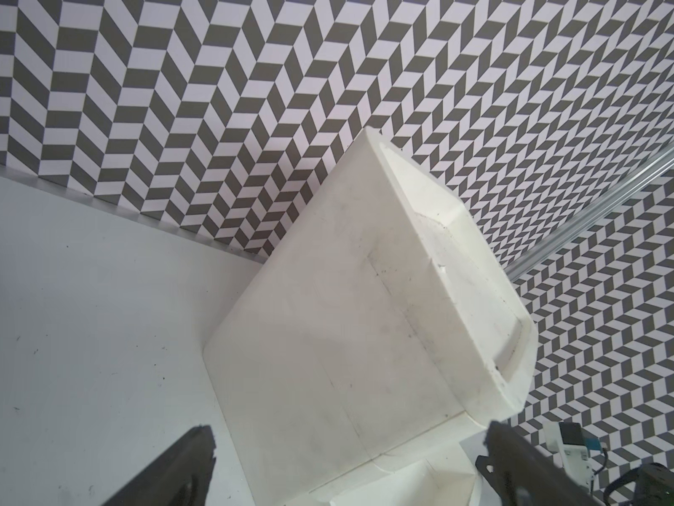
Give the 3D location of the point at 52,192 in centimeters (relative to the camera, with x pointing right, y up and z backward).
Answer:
(-33.5, 6.5, -33.7)

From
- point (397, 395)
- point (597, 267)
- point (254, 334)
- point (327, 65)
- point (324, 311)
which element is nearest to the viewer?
point (397, 395)

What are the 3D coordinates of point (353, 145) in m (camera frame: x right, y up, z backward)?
(0.012, 0.068, -0.198)

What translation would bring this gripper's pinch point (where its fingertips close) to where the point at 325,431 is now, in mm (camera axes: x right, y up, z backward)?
(-8, -68, -111)

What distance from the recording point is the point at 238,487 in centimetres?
25.4

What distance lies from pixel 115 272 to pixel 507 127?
0.60 meters

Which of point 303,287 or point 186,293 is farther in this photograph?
point 186,293

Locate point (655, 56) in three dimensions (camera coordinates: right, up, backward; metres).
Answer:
(0.509, 0.297, -0.473)

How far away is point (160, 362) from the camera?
0.28 meters

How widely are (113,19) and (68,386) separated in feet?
1.02

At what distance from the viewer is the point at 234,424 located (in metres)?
0.27

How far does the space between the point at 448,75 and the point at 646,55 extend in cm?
34.8

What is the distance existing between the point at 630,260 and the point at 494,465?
0.82 metres

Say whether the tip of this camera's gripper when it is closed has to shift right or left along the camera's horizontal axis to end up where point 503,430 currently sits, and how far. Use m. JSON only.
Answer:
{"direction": "right", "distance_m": 0.050}

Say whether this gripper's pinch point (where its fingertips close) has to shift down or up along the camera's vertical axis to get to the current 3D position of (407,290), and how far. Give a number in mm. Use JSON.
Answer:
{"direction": "up", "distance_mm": 35}

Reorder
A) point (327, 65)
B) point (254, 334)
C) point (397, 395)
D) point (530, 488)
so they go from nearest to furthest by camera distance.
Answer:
1. point (530, 488)
2. point (397, 395)
3. point (254, 334)
4. point (327, 65)

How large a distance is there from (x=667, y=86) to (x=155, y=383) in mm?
896

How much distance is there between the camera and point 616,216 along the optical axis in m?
0.68

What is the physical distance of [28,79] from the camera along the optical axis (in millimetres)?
286

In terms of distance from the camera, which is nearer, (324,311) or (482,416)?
(482,416)

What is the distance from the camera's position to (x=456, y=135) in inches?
18.47

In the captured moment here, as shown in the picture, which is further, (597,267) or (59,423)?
(597,267)

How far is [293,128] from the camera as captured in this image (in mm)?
388

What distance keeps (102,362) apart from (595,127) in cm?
81.3

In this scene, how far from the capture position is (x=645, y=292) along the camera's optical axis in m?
0.60

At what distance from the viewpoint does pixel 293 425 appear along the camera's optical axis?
22.1 centimetres

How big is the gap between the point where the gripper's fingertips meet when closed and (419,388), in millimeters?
88
